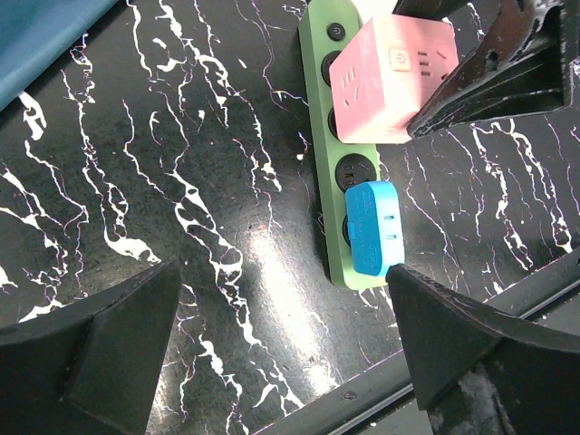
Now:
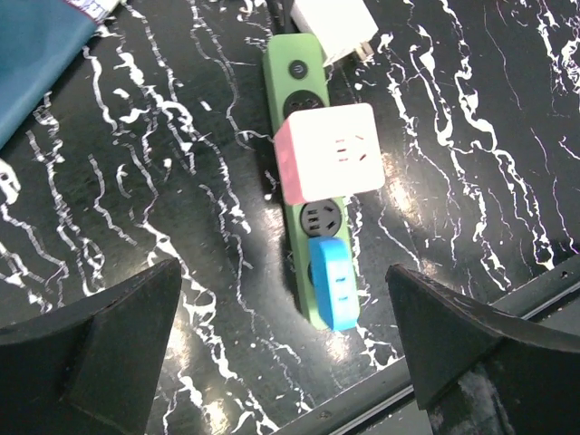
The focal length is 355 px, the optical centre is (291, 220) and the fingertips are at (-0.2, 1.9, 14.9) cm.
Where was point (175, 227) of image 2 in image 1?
[205, 178]
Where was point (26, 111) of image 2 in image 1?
[61, 50]
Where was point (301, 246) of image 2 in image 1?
[336, 202]
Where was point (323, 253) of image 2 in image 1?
[372, 191]
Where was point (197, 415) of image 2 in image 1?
[217, 385]
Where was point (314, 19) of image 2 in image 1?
out of view
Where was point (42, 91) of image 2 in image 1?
[80, 30]
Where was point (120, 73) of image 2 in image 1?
[161, 24]
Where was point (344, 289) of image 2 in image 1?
[393, 227]
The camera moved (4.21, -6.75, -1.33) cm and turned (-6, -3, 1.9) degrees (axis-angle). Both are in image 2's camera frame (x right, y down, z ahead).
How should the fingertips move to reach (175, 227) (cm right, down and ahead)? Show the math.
Same point in image 1: (205, 178)
Lens distortion: small
With the camera's turn undone = (205, 178) rotated by (6, 3, -1.9) degrees = (221, 143)
Shift in y = 143 − 227 = -84 px
Pixels from centre = 143 − 220 = -77 px
Depth = (focal length × move down − pixels from centre × move ahead) / shift = (355 × (-6.75) − (-77) × (-1.33)) / (-84) = (-2396.25 − 102.41) / (-84) = -2498.66 / (-84) = 29.7 cm
Right of the camera = (x − centre x) × depth / focal length = (175 − 291) × 29.7 / 355 = -9.7 cm
Down from the camera = (y − centre y) × depth / focal length = (227 − 220) × 29.7 / 355 = 0.6 cm
From the fingertips = (right, down, depth) − fingertips = (-9.7, 0.6, 29.7) − (-0.2, 1.9, 14.9) = (-9.5, -1.3, 14.8) cm
Between the fingers? no
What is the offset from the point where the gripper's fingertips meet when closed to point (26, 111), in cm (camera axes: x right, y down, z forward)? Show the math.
Same point in image 1: (61, 50)
Lens distortion: small
With the camera's turn undone = (61, 50) rotated by (6, 3, -1.9) degrees = (68, 16)
Shift in y = 16 − 111 = -95 px
Pixels from centre = 16 − 220 = -204 px
Depth = (focal length × move down − pixels from centre × move ahead) / shift = (355 × (-6.75) − (-204) × (-1.33)) / (-95) = (-2396.25 − 271.32) / (-95) = -2667.57 / (-95) = 28.1 cm
Right of the camera ≈ -21.3 cm
Down from the camera ≈ -8.8 cm
From the fingertips = (right, down, depth) − fingertips = (-21.3, -8.8, 28.1) − (-0.2, 1.9, 14.9) = (-21.1, -10.7, 13.2) cm
Between the fingers? no
